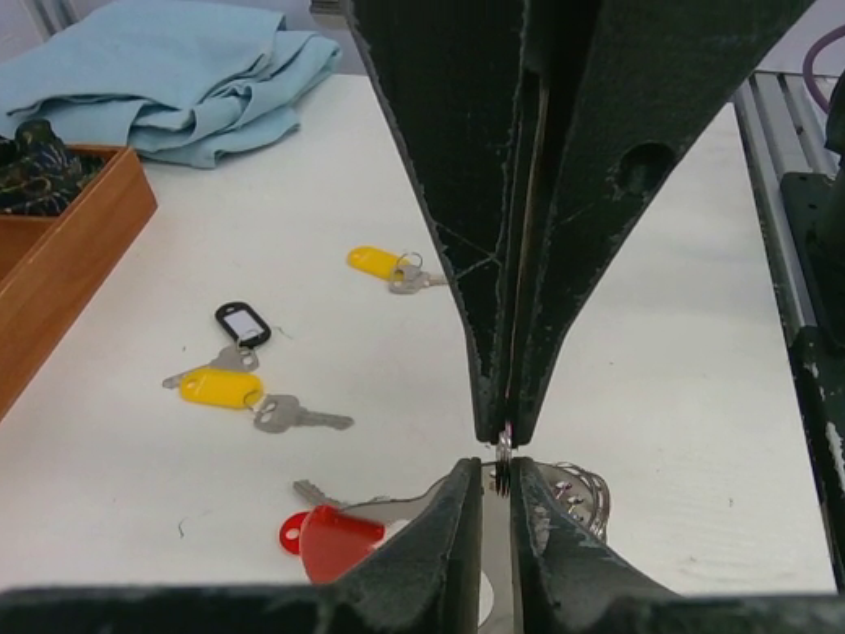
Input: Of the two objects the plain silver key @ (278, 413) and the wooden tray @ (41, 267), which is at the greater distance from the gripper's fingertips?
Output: The wooden tray
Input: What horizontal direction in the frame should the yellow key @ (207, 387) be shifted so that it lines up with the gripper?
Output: Right
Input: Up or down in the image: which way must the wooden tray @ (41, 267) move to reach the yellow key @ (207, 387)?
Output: Down
